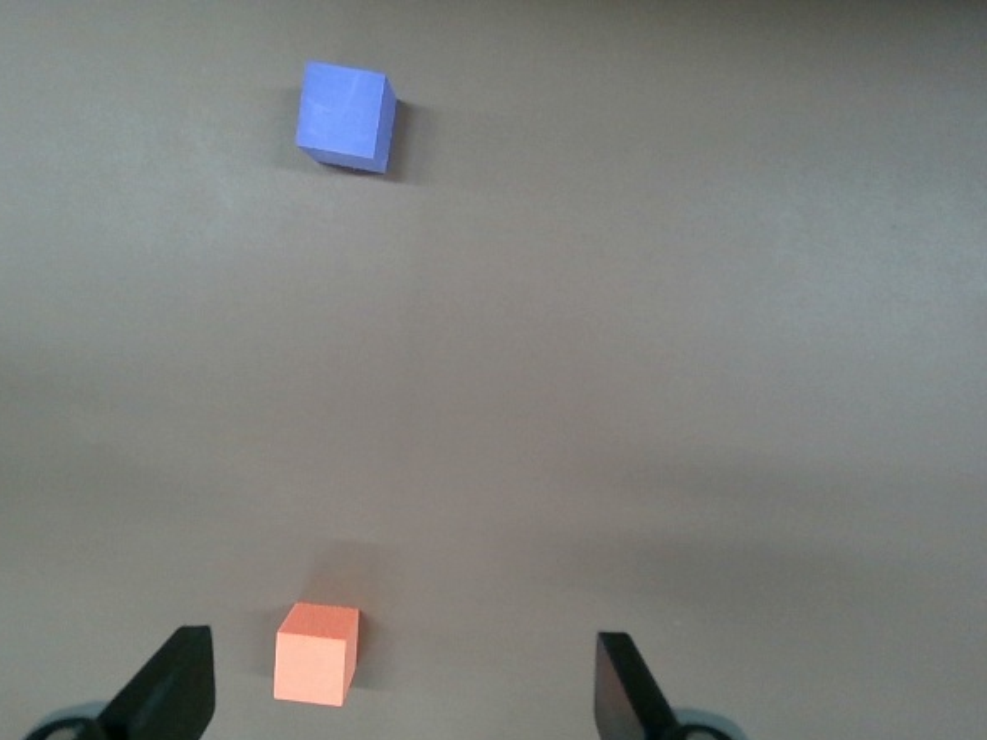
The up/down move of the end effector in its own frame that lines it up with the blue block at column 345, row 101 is 25 centimetres up.
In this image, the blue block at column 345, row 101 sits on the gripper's left.
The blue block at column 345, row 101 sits 47 centimetres from the camera.
